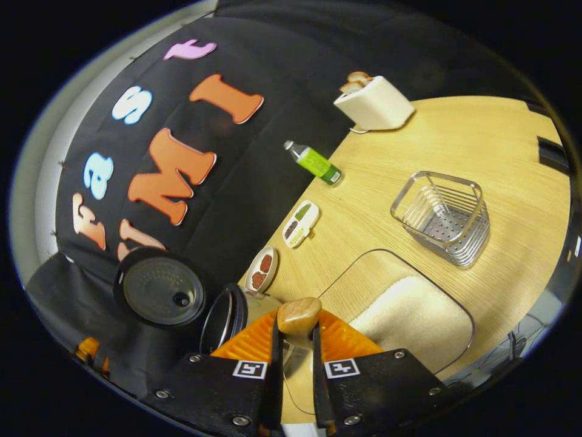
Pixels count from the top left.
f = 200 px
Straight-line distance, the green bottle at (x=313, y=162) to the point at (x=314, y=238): 237 mm.
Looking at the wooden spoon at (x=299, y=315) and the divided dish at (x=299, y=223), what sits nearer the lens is the wooden spoon.
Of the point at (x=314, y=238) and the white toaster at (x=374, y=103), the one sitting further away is the point at (x=314, y=238).
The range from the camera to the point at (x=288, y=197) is 804 mm.
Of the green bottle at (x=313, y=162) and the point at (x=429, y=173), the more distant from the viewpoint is the green bottle at (x=313, y=162).
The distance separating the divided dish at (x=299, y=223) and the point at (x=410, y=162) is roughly 393 mm.
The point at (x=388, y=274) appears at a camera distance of 264 mm.
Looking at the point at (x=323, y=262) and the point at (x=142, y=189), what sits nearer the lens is the point at (x=323, y=262).
